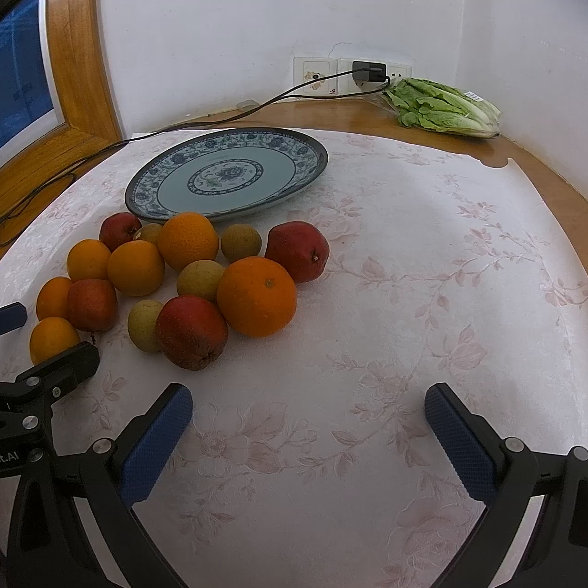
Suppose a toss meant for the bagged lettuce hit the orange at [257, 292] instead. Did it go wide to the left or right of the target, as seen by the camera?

left

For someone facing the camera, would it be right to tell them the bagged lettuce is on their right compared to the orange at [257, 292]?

no

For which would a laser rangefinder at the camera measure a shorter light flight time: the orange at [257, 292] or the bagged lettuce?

the orange

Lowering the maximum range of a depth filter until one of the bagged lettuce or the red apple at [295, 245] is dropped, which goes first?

the bagged lettuce

